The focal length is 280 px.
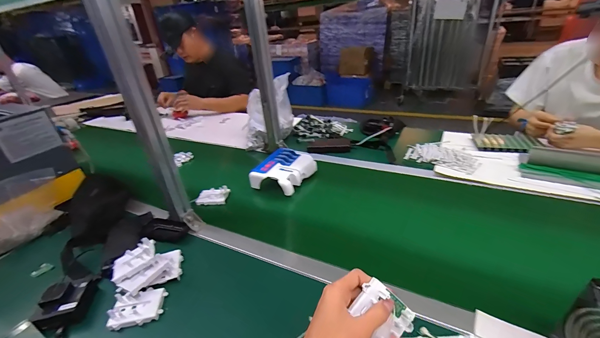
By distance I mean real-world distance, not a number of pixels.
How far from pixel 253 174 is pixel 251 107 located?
40.9 cm

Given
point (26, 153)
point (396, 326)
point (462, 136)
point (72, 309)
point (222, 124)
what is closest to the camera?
point (396, 326)

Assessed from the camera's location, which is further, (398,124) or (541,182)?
(398,124)

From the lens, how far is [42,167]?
2.413ft

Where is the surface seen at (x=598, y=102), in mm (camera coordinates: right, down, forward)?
(978, -217, 915)

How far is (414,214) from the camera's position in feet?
2.45

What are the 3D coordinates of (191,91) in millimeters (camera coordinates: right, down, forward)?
(-600, -427, 1542)

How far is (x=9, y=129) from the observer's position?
70.0cm

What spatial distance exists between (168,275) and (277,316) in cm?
23.4

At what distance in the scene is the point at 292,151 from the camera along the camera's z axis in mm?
896

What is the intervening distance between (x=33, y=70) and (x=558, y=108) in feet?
8.68

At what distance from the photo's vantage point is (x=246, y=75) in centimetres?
153.2

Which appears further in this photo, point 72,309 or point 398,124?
point 398,124

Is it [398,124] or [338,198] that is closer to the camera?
[338,198]

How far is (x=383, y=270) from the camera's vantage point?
2.438 feet

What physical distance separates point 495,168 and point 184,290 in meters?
0.85

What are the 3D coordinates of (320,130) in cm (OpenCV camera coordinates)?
(8.0, -15.0, 110.2)

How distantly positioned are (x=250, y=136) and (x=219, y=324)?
26.39 inches

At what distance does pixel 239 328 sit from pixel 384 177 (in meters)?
0.53

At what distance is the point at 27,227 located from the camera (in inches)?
27.73

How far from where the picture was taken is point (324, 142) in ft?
3.34

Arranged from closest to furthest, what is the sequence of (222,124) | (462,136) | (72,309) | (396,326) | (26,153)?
(396,326), (72,309), (26,153), (462,136), (222,124)

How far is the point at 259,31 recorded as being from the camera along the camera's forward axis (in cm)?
80.7
